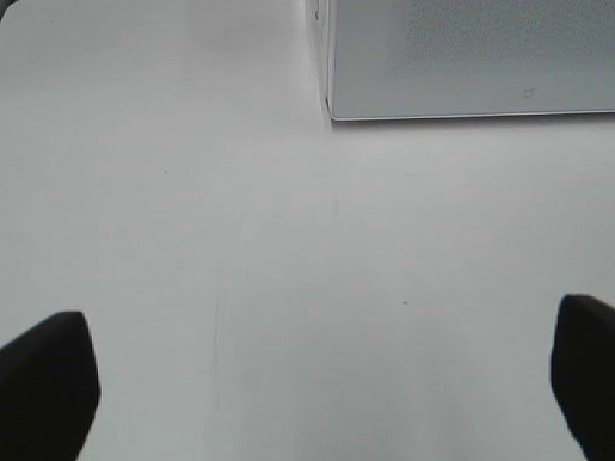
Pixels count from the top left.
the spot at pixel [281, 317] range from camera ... 42.7 cm.
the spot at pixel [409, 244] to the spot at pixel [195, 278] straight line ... 16.9 cm.
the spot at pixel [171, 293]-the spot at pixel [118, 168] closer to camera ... The spot at pixel [171, 293].
